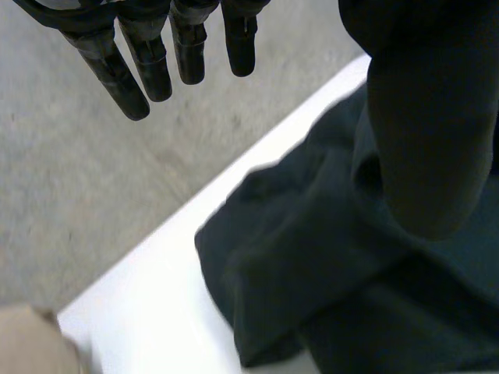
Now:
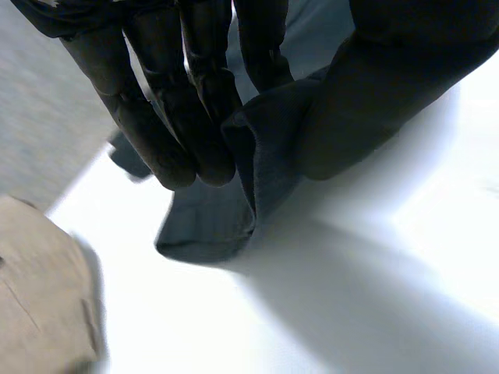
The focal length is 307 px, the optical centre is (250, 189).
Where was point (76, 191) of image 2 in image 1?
[107, 283]
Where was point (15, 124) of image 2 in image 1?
[68, 207]
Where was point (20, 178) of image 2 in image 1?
[57, 260]
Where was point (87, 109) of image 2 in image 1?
[138, 199]
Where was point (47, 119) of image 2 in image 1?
[98, 205]
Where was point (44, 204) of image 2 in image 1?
[72, 290]
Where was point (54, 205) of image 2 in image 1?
[81, 292]
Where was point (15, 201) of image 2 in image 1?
[34, 314]
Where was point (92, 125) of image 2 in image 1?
[138, 215]
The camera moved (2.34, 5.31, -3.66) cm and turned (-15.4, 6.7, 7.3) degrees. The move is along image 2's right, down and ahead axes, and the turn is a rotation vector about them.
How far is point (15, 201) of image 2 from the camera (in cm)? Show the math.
In image 1: (34, 314)
Lens distortion: small
With the camera's turn undone = (34, 314) rotated by (15.4, -6.7, -7.3) degrees = (10, 260)
Disparity in y = 260 - 201 = 59 px
Pixels from centre = 260 - 189 = 71 px
Depth = (focal length * move down - pixels from centre * move ahead) / disparity = (307 * 5.31 - 71 * (-3.66)) / 59 = (1630.17 - (-259.86)) / 59 = 1890.03 / 59 = 32.0 cm
